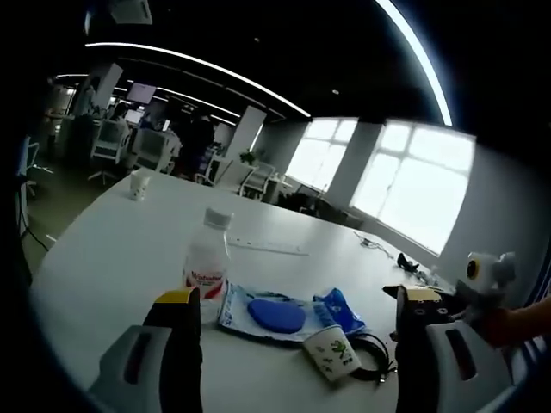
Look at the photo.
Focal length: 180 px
Range to pixel column 267, row 284?
Answer: Roughly 0.38m
Distance from pixel column 417, row 260 to pixel column 196, row 77?
Answer: Roughly 6.51m
What is the distance between pixel column 192, row 290 and pixel column 199, row 185, measured point to point?
Answer: Roughly 0.94m
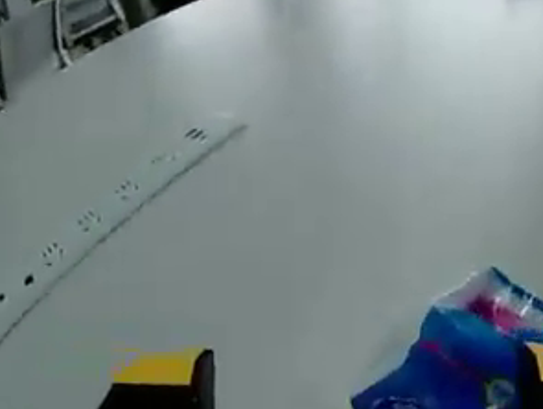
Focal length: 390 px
Range to pixel column 507, row 96?
Answer: Roughly 0.31m
Distance from pixel column 464, row 45 to pixel column 306, row 332?
Answer: Roughly 0.41m
What is the distance between pixel column 507, row 96 and pixel column 288, row 153, measured point to point?
Answer: Roughly 0.22m
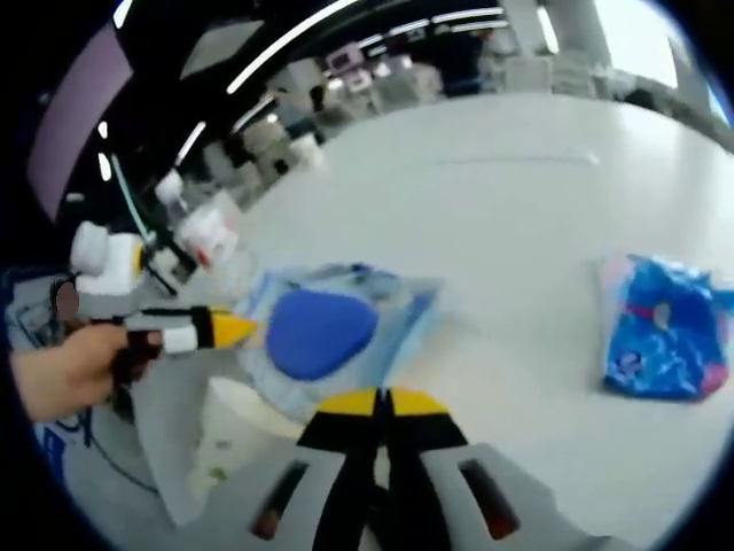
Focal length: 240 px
Range to pixel column 442, row 162?
Answer: Roughly 0.31m
Distance from pixel column 453, row 152 to pixel column 298, row 146?
Answer: Roughly 0.43m
What is the distance between pixel column 408, row 361 and pixel column 481, row 123, measured point to point?
Answer: Roughly 0.48m
